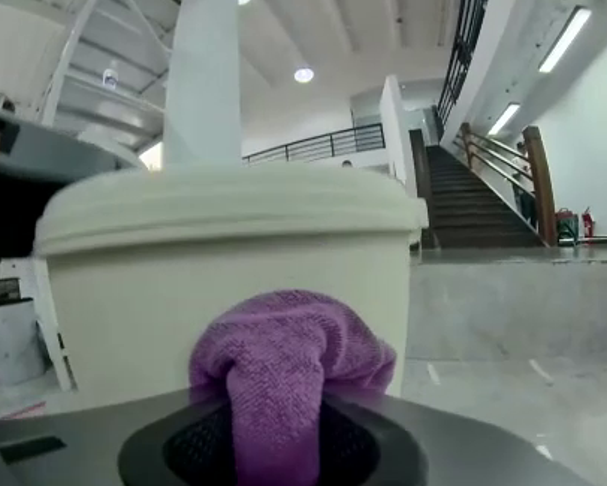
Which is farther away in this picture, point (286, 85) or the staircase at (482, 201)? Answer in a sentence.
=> Of point (286, 85) and the staircase at (482, 201), the camera is farther from point (286, 85).
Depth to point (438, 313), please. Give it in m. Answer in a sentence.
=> Measured from the camera, point (438, 313) is 0.58 meters away.
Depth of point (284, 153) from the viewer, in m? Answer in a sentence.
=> Point (284, 153) appears at a camera distance of 7.11 meters.
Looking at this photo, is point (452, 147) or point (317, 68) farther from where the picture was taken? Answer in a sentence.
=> Of the pair point (452, 147) and point (317, 68), the one farther out is point (317, 68).
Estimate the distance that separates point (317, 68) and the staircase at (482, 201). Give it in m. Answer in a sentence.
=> The real-world distance between point (317, 68) and the staircase at (482, 201) is approximately 6.62 meters.
